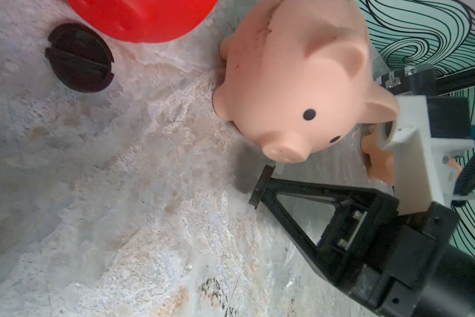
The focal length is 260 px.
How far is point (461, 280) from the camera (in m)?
0.152
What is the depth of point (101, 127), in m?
0.158
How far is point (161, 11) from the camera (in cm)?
11.4
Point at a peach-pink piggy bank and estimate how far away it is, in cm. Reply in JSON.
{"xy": [299, 90], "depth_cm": 16.2}
